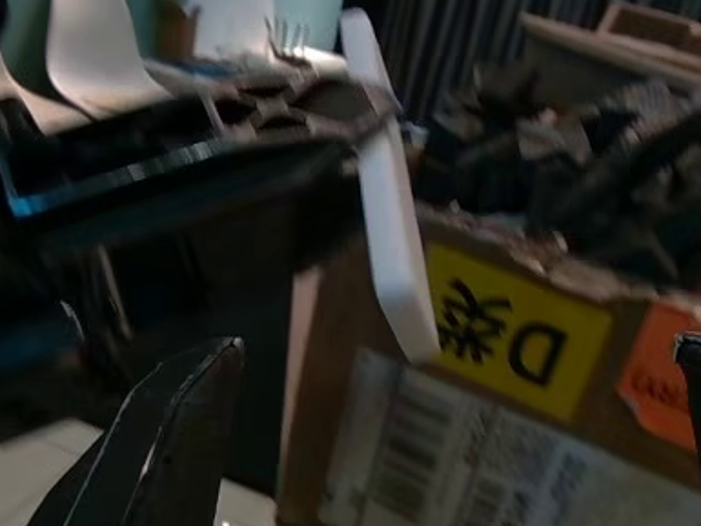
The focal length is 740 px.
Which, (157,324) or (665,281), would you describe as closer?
(157,324)

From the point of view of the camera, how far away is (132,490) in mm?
73

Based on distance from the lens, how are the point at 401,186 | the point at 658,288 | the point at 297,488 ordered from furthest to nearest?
the point at 297,488
the point at 658,288
the point at 401,186

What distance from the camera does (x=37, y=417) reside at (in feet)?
0.474

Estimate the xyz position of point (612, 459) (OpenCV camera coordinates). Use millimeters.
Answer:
(103, 76, 281)

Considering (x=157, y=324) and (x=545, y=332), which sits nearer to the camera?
(x=157, y=324)

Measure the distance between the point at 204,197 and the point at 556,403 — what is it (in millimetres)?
201

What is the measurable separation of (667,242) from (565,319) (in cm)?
5.1

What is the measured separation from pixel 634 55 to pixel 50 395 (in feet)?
1.249

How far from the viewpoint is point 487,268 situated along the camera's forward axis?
0.291 metres

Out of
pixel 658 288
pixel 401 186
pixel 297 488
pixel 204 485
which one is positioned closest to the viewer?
pixel 204 485

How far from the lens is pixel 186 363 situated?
9.6cm

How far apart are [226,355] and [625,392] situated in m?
0.214

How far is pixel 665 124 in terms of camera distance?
0.300 metres

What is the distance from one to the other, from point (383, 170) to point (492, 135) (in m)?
0.258

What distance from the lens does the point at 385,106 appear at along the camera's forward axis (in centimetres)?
15.0

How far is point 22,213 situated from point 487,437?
223mm

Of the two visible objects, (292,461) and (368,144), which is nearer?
(368,144)

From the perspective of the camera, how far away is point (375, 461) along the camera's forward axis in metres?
0.332

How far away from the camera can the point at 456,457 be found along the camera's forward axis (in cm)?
31.3

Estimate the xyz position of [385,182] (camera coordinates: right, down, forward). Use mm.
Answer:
(7, -15, 139)

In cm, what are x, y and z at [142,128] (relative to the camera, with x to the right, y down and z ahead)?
(-4.0, -2.6, 14.5)

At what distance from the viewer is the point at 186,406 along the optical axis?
86 millimetres
